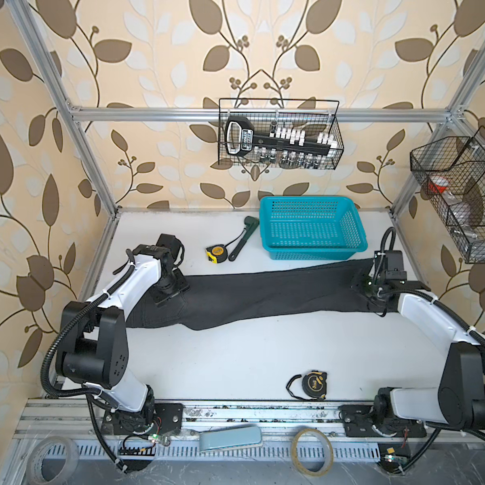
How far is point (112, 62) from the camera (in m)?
0.839
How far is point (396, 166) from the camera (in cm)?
110.9
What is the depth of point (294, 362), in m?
0.847
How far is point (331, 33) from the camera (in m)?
0.776
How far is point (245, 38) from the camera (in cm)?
79.1
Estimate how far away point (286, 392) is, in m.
0.801
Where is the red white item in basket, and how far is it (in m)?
(439, 186), 0.823 m
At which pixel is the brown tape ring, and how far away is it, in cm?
(328, 446), 68.2 cm
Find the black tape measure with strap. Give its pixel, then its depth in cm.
(315, 384), 78.5 cm
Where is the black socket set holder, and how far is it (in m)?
(272, 145), 0.872 m
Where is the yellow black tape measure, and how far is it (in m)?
(216, 254), 1.054 m
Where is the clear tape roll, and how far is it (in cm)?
(34, 458), 67.9 cm
